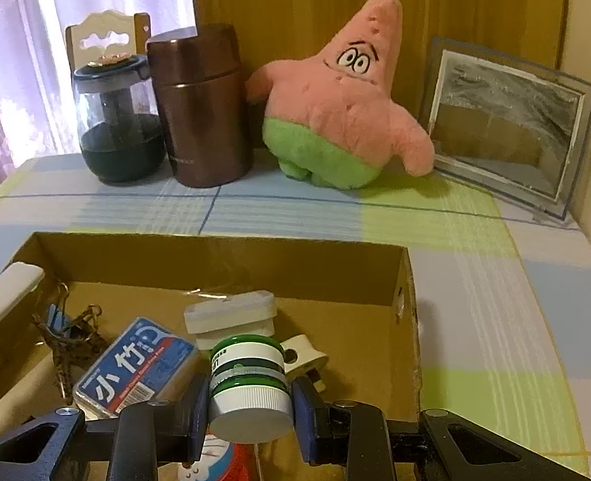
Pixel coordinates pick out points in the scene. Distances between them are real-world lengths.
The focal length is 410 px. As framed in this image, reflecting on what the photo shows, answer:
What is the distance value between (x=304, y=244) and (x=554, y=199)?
340mm

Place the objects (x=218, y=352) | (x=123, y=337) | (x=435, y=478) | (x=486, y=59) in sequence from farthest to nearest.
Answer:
(x=486, y=59) → (x=123, y=337) → (x=218, y=352) → (x=435, y=478)

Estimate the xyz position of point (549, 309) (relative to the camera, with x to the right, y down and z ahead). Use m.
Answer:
(0.247, 0.058, 0.344)

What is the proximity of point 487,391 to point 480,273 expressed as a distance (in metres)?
0.14

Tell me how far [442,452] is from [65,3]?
1.69 meters

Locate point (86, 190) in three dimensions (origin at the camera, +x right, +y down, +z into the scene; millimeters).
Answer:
(-290, -76, 529)

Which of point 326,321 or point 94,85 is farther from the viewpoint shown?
point 94,85

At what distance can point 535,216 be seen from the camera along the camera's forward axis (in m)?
0.46

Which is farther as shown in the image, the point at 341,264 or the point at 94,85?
the point at 94,85

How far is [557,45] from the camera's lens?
0.46 metres

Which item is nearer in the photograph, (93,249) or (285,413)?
(285,413)

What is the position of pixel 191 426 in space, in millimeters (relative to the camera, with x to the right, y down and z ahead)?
(-25, 45, 92)

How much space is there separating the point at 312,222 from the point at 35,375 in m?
0.32

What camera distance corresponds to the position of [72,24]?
1233mm

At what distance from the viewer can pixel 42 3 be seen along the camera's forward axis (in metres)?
1.16

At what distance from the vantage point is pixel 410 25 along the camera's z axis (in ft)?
1.57

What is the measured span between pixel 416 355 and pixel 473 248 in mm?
223

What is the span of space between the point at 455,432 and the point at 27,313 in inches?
14.89

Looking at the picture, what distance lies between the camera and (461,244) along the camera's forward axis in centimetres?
41.8

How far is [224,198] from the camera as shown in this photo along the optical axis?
1.635ft

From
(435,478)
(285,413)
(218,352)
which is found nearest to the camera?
(435,478)

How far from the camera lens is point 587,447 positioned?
23.0 cm

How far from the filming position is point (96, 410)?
23.0 cm
